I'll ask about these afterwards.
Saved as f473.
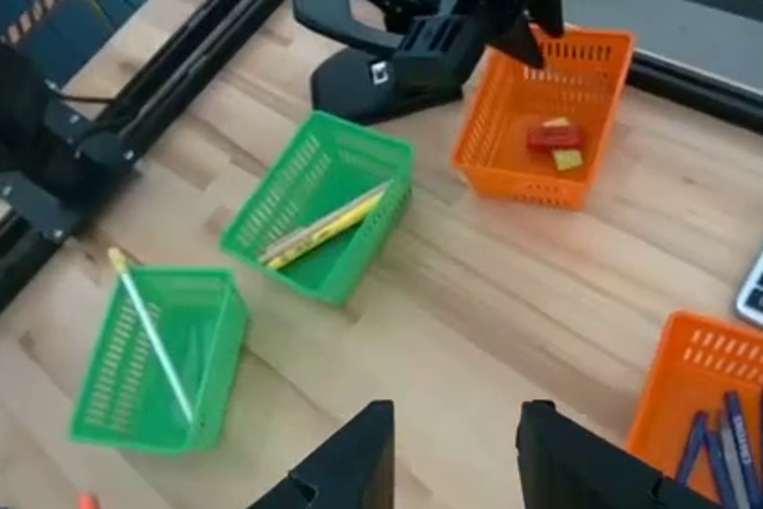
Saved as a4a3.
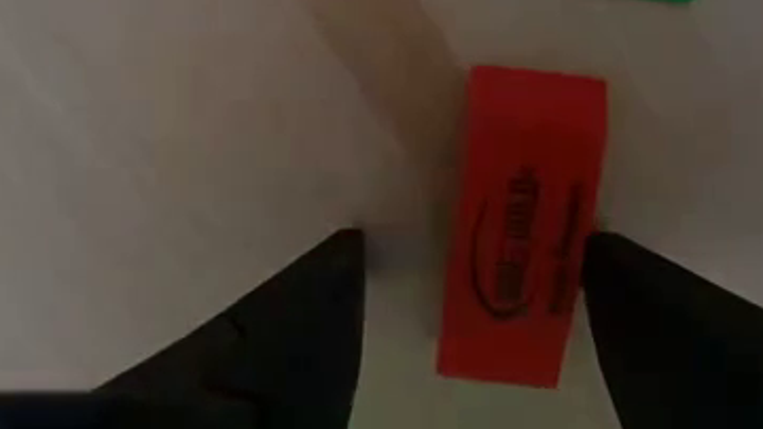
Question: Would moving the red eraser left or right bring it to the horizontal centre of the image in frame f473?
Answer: left

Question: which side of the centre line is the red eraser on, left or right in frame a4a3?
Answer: right

